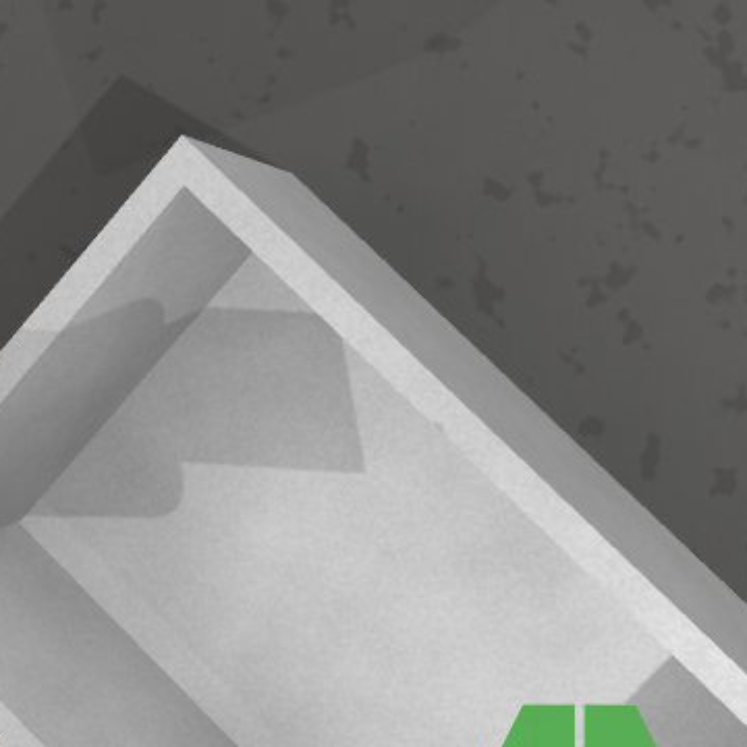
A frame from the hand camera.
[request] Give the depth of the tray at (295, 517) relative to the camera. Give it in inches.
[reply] Its depth is about 7.9 inches.
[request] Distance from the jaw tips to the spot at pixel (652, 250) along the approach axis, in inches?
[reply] 3.6 inches from the fingertips.
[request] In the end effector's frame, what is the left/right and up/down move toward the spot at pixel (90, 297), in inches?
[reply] That's 2.5 inches to the left and 0.8 inches up.
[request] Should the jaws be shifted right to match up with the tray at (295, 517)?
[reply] no
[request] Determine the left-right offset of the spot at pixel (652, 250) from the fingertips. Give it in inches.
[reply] Around 0.4 inches to the right.
